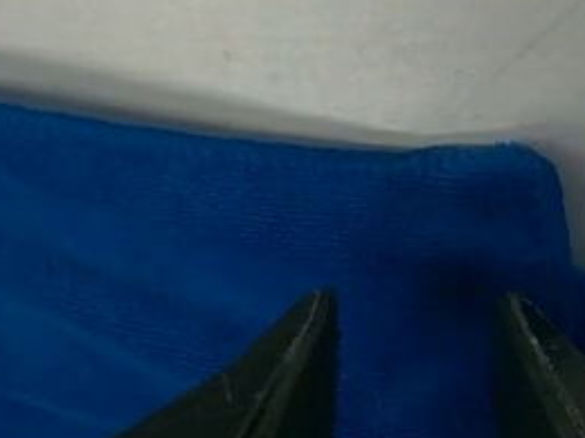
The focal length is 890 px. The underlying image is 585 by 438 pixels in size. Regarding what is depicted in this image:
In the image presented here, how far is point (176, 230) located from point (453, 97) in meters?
0.067

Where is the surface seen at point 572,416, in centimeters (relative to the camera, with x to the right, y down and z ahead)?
(2.9, 2.1, 8.9)

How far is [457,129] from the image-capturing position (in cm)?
15.9

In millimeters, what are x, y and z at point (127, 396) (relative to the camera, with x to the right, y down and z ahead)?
(-38, 42, 215)

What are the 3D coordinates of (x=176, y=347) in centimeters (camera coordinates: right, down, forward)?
(-2.5, 2.8, 20.2)

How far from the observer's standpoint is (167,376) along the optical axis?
205 mm

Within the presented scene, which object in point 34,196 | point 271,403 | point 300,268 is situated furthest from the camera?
point 34,196

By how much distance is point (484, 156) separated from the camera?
0.500 ft

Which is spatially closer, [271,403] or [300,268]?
[271,403]

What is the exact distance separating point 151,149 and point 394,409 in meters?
0.072

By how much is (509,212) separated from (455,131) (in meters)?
0.019

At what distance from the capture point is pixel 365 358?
0.583 feet

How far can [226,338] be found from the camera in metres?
0.195

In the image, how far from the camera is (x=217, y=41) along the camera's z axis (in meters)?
0.180

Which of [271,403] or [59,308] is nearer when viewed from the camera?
[271,403]

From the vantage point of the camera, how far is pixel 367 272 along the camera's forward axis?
17.1 cm

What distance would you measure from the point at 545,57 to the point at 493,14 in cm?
1.2

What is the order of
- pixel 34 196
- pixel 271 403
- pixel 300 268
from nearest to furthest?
pixel 271 403 → pixel 300 268 → pixel 34 196

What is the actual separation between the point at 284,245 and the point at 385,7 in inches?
2.01

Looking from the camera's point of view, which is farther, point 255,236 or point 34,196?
point 34,196

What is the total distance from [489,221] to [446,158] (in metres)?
0.014

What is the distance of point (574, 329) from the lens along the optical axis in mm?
153

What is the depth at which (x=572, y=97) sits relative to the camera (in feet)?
0.481
